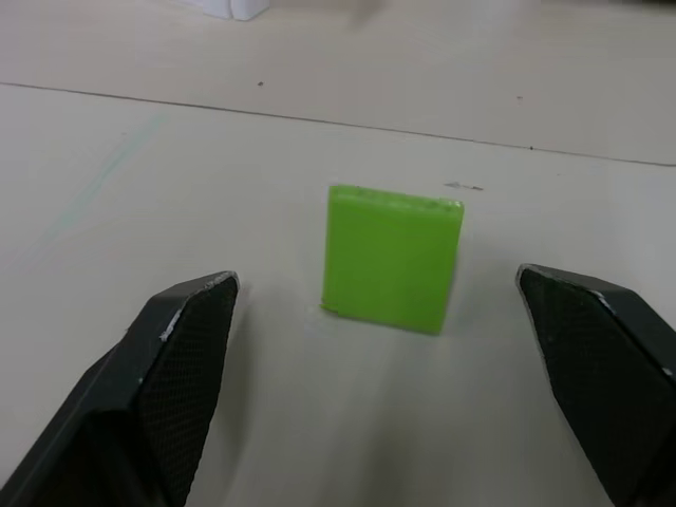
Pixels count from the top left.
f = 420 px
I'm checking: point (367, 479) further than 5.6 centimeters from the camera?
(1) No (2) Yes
2
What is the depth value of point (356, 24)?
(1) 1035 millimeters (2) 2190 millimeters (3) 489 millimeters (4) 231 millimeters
4
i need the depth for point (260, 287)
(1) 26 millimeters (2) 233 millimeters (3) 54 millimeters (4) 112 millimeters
4
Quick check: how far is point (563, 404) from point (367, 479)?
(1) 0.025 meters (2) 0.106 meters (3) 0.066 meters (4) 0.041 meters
4
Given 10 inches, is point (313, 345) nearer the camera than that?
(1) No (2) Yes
2
